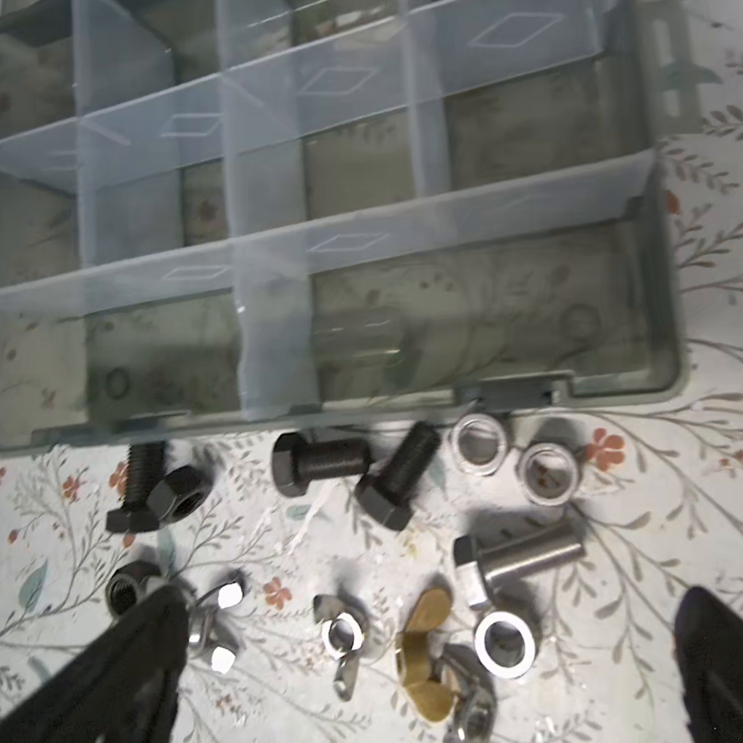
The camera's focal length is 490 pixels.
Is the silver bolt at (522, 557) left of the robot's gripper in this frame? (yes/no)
no

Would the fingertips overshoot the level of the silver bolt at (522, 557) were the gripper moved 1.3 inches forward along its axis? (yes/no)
no

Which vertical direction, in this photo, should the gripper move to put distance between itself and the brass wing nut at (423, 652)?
up

